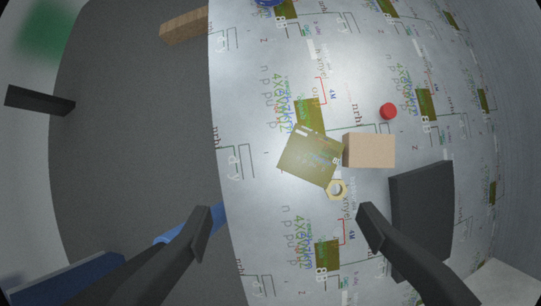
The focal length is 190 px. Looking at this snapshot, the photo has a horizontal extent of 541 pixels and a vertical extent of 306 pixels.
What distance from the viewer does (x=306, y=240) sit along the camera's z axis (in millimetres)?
357

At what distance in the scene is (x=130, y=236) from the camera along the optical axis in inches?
56.35

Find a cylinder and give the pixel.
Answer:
(388,111)

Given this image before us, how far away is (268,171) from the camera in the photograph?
14.60 inches

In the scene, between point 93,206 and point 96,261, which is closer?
point 96,261

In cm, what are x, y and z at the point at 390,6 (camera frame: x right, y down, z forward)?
(33.7, -41.5, 34.2)

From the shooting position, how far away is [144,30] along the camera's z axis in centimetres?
149.6

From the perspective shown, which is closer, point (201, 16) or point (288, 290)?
point (288, 290)

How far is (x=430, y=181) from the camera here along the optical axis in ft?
0.95

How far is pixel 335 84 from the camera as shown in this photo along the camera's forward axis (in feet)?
1.18

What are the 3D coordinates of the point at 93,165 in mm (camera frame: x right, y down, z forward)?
(-2072, 154, 1529)

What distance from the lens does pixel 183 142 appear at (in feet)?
4.48

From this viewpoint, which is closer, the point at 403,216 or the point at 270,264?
the point at 403,216

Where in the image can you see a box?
(311, 155)

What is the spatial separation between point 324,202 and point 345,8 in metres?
0.47

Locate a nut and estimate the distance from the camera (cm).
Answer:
(341, 191), 34.1 cm

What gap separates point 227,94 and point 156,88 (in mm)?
1465

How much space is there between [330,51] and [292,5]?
0.17 metres

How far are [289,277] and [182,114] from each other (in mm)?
1389

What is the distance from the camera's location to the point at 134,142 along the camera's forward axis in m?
1.44
